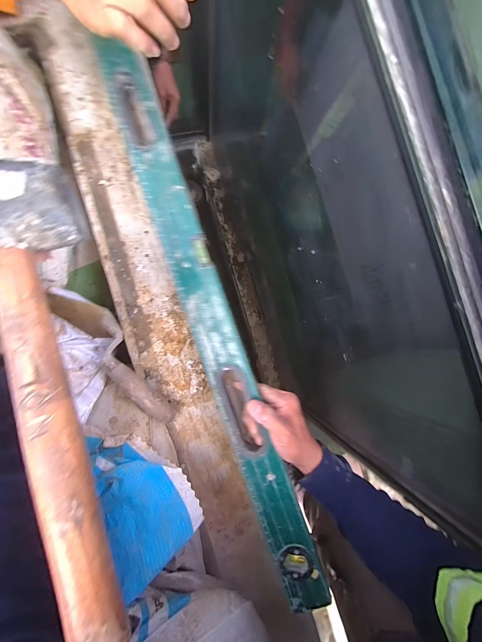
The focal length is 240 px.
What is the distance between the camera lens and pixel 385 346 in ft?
2.430

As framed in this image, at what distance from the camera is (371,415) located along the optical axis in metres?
0.774

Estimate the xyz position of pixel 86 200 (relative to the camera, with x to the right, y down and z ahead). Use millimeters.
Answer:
(-238, -185, 369)

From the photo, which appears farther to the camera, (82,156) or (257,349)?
(257,349)

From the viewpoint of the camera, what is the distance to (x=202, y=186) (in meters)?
1.300

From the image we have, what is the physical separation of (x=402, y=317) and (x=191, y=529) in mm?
704

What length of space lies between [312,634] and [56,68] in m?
0.975

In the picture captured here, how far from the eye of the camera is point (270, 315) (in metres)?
1.163

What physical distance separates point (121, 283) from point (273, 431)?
30.7cm

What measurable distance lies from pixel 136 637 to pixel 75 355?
1.044 feet

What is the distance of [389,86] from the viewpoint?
0.268 meters

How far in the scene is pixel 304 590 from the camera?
0.317 m

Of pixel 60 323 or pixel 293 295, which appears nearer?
pixel 60 323

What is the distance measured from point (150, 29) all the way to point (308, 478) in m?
0.552

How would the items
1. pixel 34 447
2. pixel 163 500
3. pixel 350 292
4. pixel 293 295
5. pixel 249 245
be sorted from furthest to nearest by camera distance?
pixel 249 245
pixel 293 295
pixel 350 292
pixel 163 500
pixel 34 447

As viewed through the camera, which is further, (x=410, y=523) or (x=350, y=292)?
(x=350, y=292)

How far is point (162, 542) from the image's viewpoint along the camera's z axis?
11.00 inches

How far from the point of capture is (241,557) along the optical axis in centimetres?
38.0

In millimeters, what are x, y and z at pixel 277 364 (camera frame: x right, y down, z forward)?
(179, 214, 1175)

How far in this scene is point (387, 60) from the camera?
10.38 inches

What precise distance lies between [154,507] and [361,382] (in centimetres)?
73.2

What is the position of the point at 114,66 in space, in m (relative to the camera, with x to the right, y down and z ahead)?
(-0.185, -0.374, 0.352)

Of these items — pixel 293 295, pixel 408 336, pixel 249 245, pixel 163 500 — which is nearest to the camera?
pixel 163 500
